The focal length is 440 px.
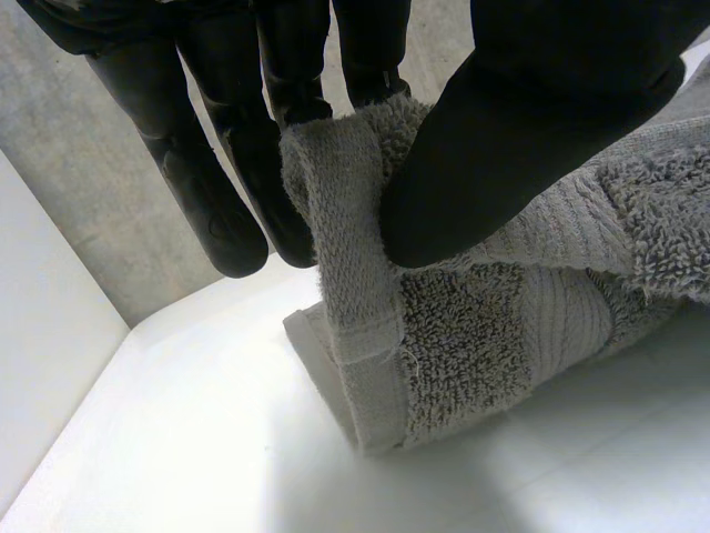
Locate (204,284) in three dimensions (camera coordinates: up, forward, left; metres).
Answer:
(-0.022, 0.669, 0.233)

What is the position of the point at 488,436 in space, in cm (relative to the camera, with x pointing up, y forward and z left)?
(-7.3, 19.1, -5.8)

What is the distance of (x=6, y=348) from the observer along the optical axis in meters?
0.402

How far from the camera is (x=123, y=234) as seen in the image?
2.055 feet

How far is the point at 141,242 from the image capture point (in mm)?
634

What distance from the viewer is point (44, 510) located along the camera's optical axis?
299 millimetres

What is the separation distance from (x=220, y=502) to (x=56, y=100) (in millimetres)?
575

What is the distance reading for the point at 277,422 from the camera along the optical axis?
271mm

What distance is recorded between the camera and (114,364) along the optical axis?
1.713ft

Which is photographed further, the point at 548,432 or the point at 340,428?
the point at 340,428

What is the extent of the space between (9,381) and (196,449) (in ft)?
0.761

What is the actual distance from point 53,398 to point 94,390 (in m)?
0.050

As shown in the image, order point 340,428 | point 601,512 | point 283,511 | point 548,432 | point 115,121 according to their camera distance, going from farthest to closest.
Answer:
point 115,121
point 340,428
point 283,511
point 548,432
point 601,512

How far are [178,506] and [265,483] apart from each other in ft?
0.191

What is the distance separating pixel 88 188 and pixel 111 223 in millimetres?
56

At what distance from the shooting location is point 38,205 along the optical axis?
572 mm

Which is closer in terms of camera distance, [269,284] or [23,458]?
[23,458]

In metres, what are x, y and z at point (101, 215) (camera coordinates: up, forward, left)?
(0.077, 0.613, 0.361)

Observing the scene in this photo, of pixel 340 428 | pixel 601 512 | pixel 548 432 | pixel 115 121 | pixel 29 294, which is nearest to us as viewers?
pixel 601 512

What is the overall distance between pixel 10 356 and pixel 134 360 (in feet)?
0.404

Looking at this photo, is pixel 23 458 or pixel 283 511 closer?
pixel 283 511

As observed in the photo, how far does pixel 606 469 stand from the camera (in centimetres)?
15.5

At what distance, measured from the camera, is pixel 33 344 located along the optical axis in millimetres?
439
